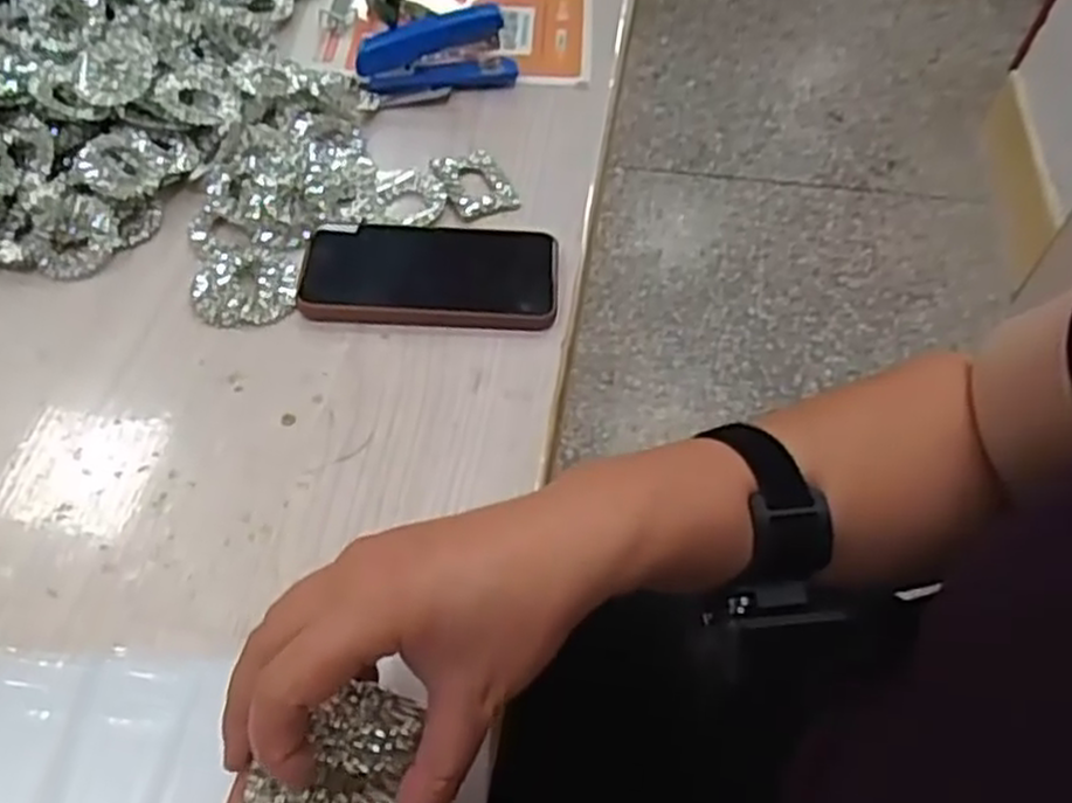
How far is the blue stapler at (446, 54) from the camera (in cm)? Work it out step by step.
Opposite edges: (362, 85), (516, 61)
True size: about 11.7 cm
Apparent size = sqrt((516 - 362)^2 + (85 - 61)^2) = 156 px
Focal length: about 880 px
Distance from the camera = focal length * true size / apparent size = 880 * 11.7 / 156 = 66.0 cm
